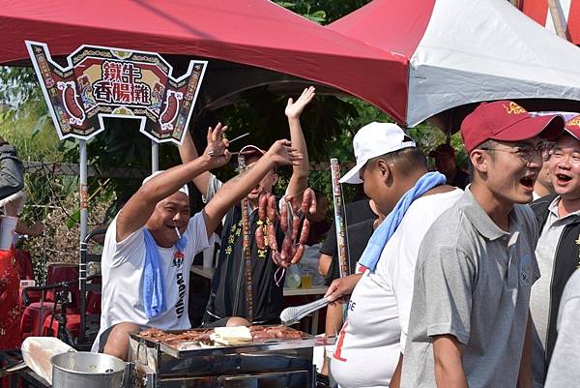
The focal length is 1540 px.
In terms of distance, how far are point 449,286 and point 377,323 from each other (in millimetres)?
1410

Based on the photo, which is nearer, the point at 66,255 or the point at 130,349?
the point at 130,349

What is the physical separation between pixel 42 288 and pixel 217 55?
1.97 metres

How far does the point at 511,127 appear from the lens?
4714 millimetres

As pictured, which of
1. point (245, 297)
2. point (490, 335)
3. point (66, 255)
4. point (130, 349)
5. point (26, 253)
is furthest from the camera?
point (66, 255)

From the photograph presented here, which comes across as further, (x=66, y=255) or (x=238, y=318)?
(x=66, y=255)

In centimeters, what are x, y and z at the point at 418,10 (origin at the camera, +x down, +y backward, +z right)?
(-174, -1460, 121)

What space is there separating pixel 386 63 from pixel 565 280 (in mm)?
5614

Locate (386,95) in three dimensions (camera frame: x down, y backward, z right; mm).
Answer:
(-752, -11746, 733)

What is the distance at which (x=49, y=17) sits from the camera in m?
9.44

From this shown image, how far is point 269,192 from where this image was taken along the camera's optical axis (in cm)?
1012

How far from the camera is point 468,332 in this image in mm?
4430

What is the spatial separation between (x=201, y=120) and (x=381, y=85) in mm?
4091

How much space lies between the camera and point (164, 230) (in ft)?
26.3

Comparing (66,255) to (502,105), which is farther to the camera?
(66,255)

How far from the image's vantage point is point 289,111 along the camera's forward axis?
1005cm

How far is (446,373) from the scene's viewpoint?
4397 millimetres

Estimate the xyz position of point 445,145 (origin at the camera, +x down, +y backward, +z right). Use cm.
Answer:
(-53, -1676, 169)

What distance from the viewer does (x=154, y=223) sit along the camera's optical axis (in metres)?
8.01

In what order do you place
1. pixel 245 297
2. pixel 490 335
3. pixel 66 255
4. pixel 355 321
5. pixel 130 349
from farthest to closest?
pixel 66 255
pixel 245 297
pixel 130 349
pixel 355 321
pixel 490 335

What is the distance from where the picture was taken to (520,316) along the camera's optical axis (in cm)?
479

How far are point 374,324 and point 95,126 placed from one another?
3295mm

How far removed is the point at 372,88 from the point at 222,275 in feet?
7.96
